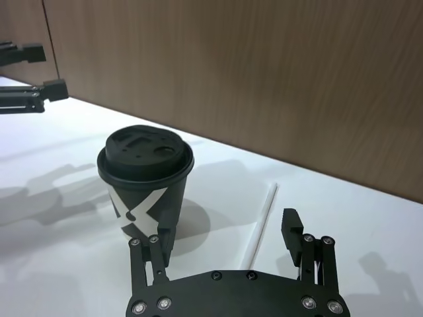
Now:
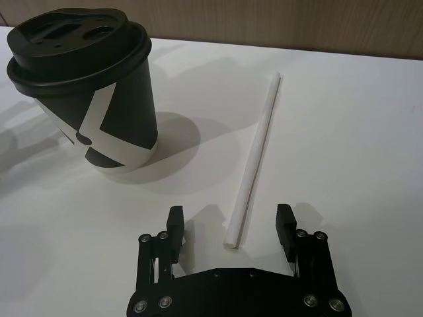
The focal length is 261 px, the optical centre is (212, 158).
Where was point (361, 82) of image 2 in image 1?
[338, 203]
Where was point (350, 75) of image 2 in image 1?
[331, 195]
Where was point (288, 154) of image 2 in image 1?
[276, 253]
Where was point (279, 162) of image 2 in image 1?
[269, 259]
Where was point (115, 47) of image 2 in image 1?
[174, 163]
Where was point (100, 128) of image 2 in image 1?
[146, 212]
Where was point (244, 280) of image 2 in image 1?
on the gripper
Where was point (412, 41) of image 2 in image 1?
[378, 178]
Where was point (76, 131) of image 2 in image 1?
[129, 210]
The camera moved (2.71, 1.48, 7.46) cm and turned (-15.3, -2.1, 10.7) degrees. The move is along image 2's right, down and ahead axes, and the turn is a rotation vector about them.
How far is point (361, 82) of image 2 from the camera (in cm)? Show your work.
In image 1: (338, 203)
Lens distortion: small
Corrected for the turn = (338, 203) rotated by (15.3, 2.1, -10.7) degrees = (350, 108)
Disparity in y = 108 − 82 = 26 px
Pixels from centre = 108 − 158 = -50 px
Depth = (focal length × move down − pixels from centre × move ahead) ÷ disparity = (261 × 1.48 − (-50) × 7.46) ÷ 26 = (386.28 − (-373)) ÷ 26 = 759.28 ÷ 26 = 29.2 cm
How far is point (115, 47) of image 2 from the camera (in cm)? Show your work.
In image 1: (174, 163)
Lens distortion: small
Corrected for the turn = (174, 163) rotated by (15.3, 2.1, -10.7) degrees = (178, 99)
Disparity in x = 178 − 115 = 63 px
Pixels from centre = 178 − 212 = -34 px
Depth = (focal length × move right − pixels from centre × move ahead) ÷ disparity = (261 × 2.71 − (-34) × 7.46) ÷ 63 = (707.31 − (-253.64)) ÷ 63 = 960.95 ÷ 63 = 15.3 cm
